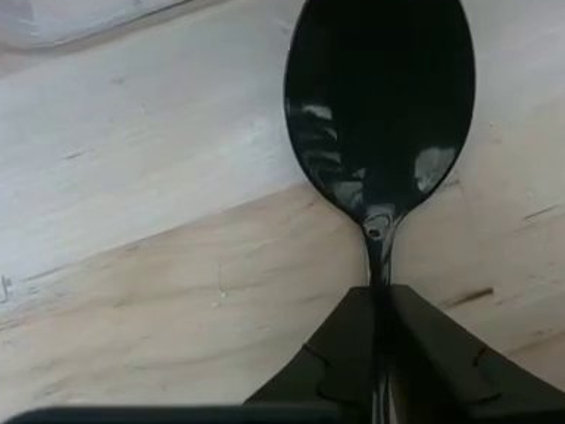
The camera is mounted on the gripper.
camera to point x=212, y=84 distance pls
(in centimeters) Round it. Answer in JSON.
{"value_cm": 11}
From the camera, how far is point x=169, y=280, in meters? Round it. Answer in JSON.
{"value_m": 0.11}
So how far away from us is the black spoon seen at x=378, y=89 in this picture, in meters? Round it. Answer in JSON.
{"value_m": 0.09}
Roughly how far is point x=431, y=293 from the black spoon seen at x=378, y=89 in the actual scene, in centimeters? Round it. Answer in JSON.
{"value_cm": 5}
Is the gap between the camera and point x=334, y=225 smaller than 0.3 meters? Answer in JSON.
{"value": true}
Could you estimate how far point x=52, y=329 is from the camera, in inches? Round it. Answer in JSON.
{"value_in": 4}
